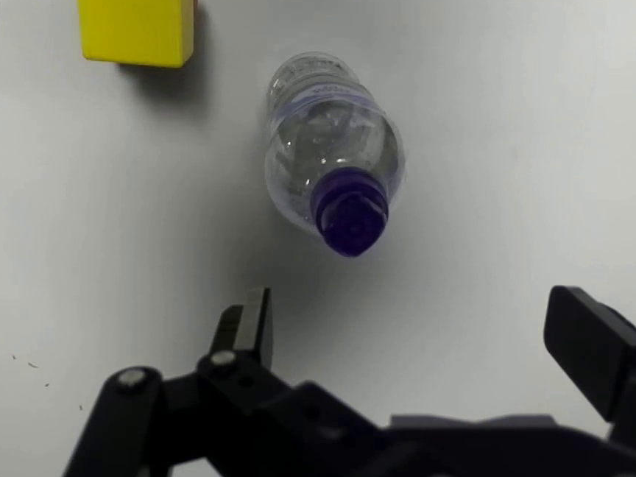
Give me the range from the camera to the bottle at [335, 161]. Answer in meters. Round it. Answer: Around 0.23 meters.
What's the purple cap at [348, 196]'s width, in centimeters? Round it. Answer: Maybe 3 centimeters.
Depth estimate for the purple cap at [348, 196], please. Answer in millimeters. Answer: Close to 198 millimeters.
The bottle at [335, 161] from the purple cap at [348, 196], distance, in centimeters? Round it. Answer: My estimate is 4 centimeters.
